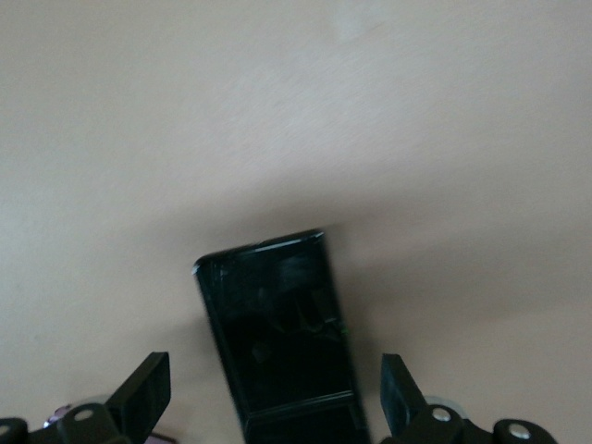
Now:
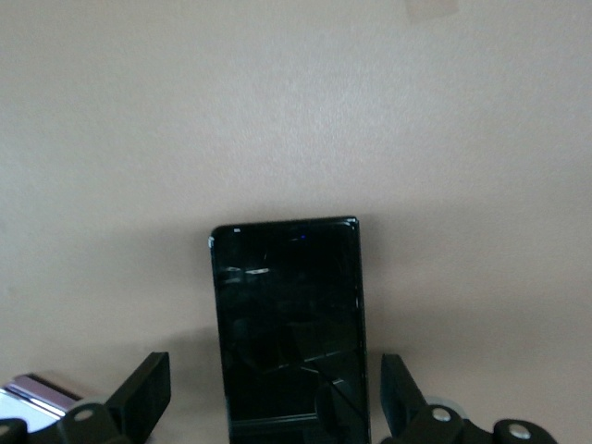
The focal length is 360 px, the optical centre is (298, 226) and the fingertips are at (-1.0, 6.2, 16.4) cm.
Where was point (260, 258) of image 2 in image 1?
[240, 281]
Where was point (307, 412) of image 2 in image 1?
[306, 393]
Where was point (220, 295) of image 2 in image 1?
[213, 313]
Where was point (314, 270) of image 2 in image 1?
[290, 282]
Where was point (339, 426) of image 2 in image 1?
[336, 408]
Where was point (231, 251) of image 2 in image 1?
[214, 279]
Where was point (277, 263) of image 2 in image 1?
[255, 283]
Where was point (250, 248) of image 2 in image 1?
[230, 273]
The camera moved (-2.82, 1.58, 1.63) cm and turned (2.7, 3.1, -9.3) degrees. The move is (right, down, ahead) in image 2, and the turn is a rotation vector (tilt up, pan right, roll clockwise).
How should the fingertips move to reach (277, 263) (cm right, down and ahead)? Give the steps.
Match in image 1: (255, 283)
Lens distortion: small
Without the rotation = (255, 283) rotated by (-2.7, -3.1, 9.3) degrees = (225, 292)
Shift in x = 225 − 277 = -52 px
Pixels from centre = 225 − 298 = -73 px
Depth = (focal length × move right − pixels from centre × move ahead) / shift = (360 × (-2.82) − (-73) × 1.63) / (-52) = (-1015.2 − (-118.99)) / (-52) = -896.21 / (-52) = 17.2 cm
Right of the camera = (x − centre x) × depth / focal length = (277 − 298) × 17.2 / 360 = -1.0 cm
Down from the camera = (y − centre y) × depth / focal length = (263 − 226) × 17.2 / 360 = 1.8 cm
Offset = (right, down, depth) − fingertips = (-1.0, 1.8, 17.2) − (-1.0, 6.2, 16.4) = (0.0, -4.4, 0.8) cm
Between the fingers? no
